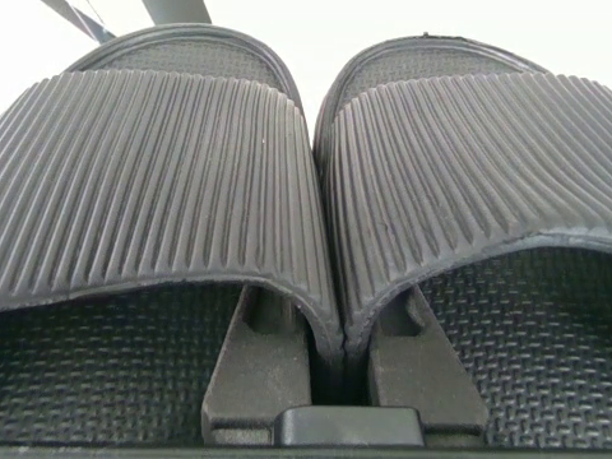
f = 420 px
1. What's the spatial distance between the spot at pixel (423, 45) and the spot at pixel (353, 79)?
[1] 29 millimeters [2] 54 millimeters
1
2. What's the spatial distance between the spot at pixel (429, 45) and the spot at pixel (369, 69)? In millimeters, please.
23 millimeters
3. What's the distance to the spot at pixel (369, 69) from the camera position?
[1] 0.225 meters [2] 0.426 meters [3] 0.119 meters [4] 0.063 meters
3
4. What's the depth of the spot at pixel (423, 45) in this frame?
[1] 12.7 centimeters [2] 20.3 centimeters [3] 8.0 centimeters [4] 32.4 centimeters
1
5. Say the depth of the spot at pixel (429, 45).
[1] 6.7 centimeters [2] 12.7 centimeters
2
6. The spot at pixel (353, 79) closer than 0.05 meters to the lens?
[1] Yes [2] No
2
